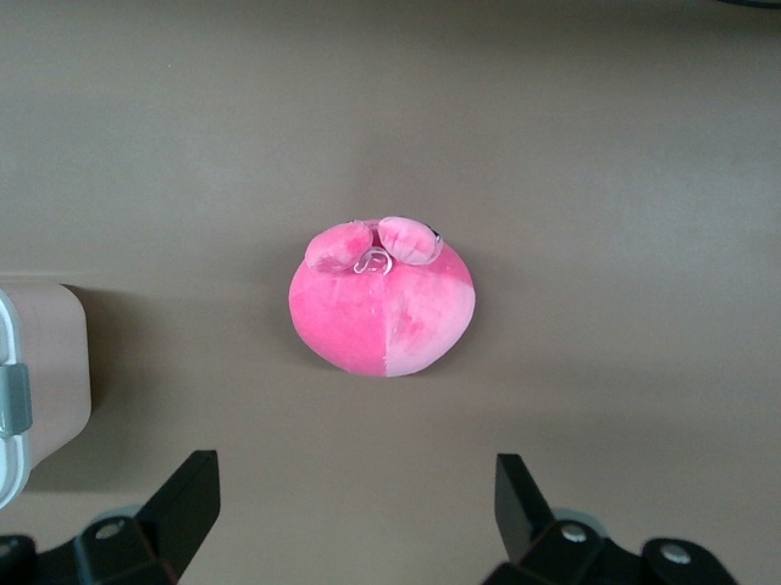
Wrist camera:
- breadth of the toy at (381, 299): 0.186 m.
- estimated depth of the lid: 0.425 m.
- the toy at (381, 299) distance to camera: 0.419 m.
